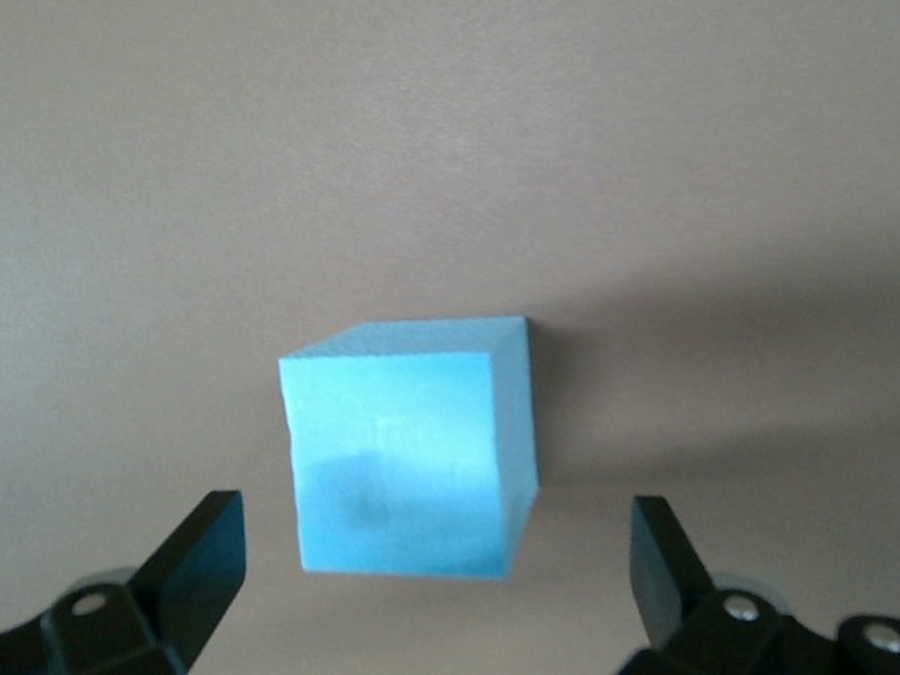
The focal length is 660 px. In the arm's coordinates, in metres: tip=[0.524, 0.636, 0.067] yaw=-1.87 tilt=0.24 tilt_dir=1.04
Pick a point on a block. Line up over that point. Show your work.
Block: pixel (411, 447)
Where the gripper would land: (445, 504)
Error right in the image ≈ -0.009 m
Error up in the image ≈ 0.014 m
Image right, in the arm's axes = (cos(yaw), sin(yaw)) = (cos(-1.87), sin(-1.87)) = (-0.295, -0.956)
Image up, in the arm's axes = (-sin(yaw), cos(yaw)) = (0.956, -0.295)
Move = error right × image right + error up × image up = -0.009 × (-0.295, -0.956) + 0.014 × (0.956, -0.295) = (0.016, 0.004) m
Target = tip + move = (0.524, 0.636) + (0.016, 0.004) = (0.540, 0.640) m
Distance to move = √(0.016² + 0.004²) = 0.016 m
Lined up before moving (within 0.02 m)? 0.016 < 0.02, so yes
